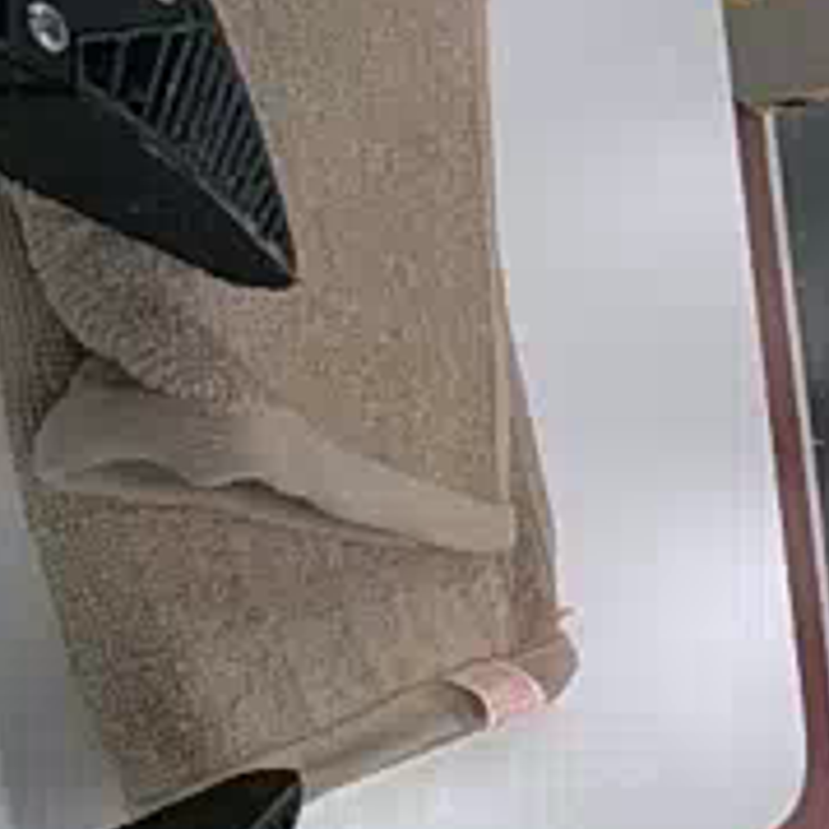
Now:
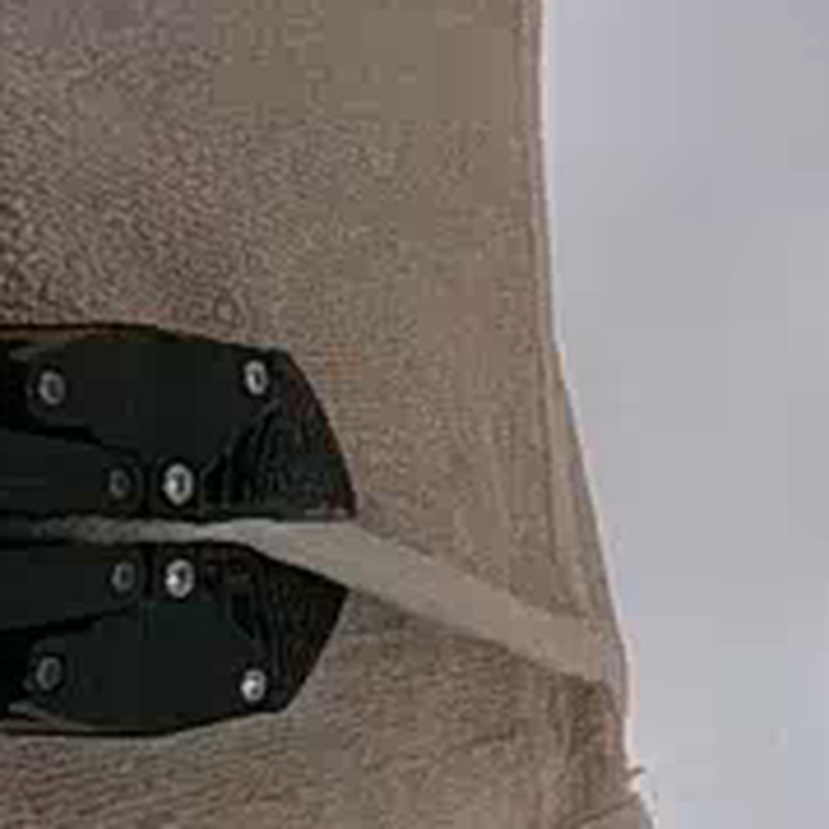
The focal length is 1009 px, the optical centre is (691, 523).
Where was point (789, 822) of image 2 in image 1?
[662, 641]
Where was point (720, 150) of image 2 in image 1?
[608, 65]
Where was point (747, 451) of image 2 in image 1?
[630, 333]
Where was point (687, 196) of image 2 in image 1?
[584, 105]
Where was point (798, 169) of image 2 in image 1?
[667, 88]
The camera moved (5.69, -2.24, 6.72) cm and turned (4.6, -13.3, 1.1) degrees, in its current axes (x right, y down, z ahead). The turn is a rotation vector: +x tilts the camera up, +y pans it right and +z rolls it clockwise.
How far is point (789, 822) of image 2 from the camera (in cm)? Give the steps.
Match in image 1: (662, 641)
Lens distortion: small
With the camera's turn undone = (662, 641) rotated by (-4.6, 13.3, -1.1) degrees = (904, 726)
Disparity in x = 904 - 789 = 115 px
Pixels from centre = 904 - 691 = 213 px
Depth = (focal length * move right - pixels from centre * move ahead) / disparity = (1009 * 5.69 - 213 * 6.72) / 115 = (5741.21 - 1431.36) / 115 = 4309.85 / 115 = 37.5 cm
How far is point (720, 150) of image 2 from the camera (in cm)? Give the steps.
Match in image 1: (608, 65)
Lens distortion: small
With the camera's turn undone = (608, 65) rotated by (-4.6, 13.3, -1.1) degrees = (835, 156)
Disparity in x = 835 - 720 = 115 px
Pixels from centre = 835 - 691 = 144 px
Depth = (focal length * move right - pixels from centre * move ahead) / disparity = (1009 * 5.69 - 144 * 6.72) / 115 = (5741.21 - 967.68) / 115 = 4773.53 / 115 = 41.5 cm
